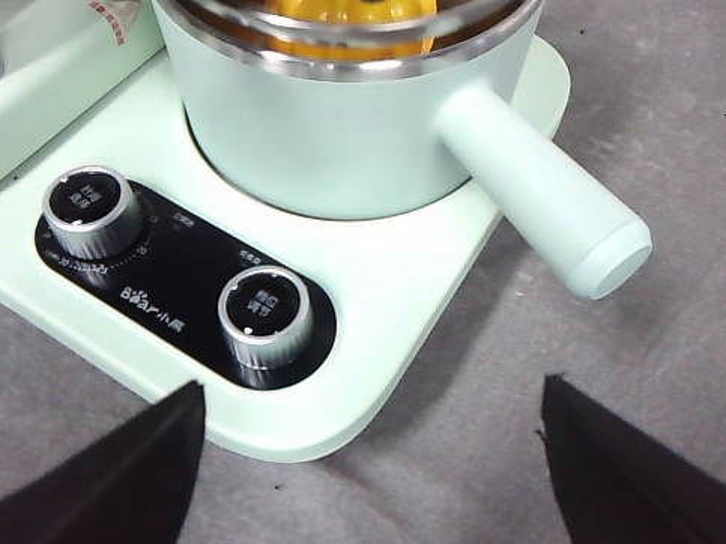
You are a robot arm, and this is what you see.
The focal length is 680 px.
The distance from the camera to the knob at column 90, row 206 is 26.3 cm.
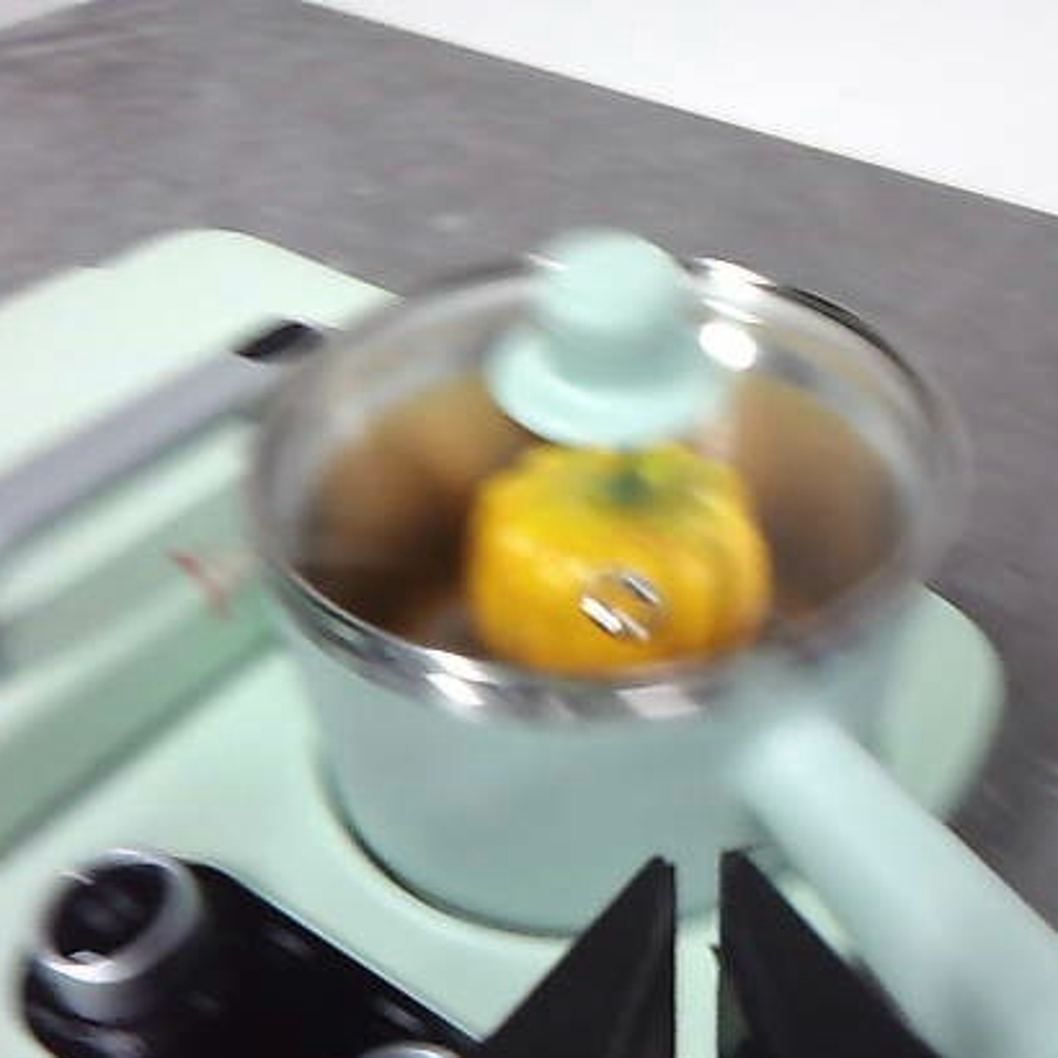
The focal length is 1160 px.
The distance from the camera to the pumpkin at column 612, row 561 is 29.7 cm.
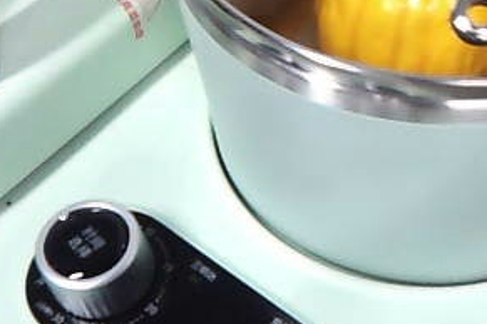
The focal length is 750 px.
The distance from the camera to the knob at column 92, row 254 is 23.1 cm.
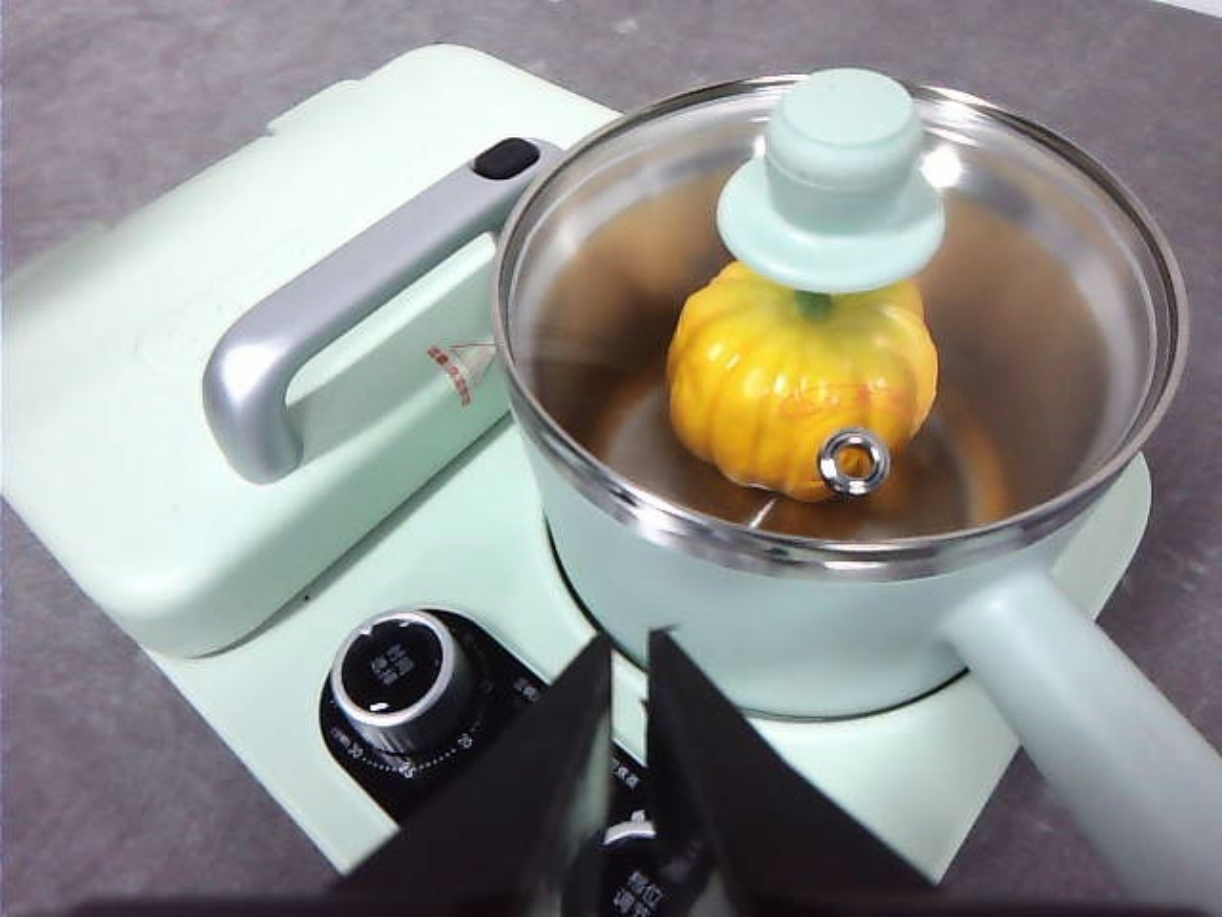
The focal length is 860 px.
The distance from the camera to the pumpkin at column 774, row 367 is 24.3 cm.
